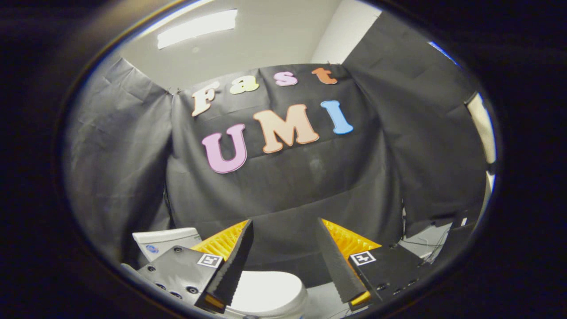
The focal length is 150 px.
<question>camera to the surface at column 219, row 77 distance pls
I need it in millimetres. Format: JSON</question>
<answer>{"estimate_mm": 881}</answer>
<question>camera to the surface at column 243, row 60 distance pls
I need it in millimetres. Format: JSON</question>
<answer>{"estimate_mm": 1478}</answer>
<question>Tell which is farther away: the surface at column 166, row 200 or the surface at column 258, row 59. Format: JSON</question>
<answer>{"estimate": "surface at column 258, row 59"}</answer>
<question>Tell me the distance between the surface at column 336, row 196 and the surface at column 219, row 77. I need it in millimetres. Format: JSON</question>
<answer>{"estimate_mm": 1312}</answer>
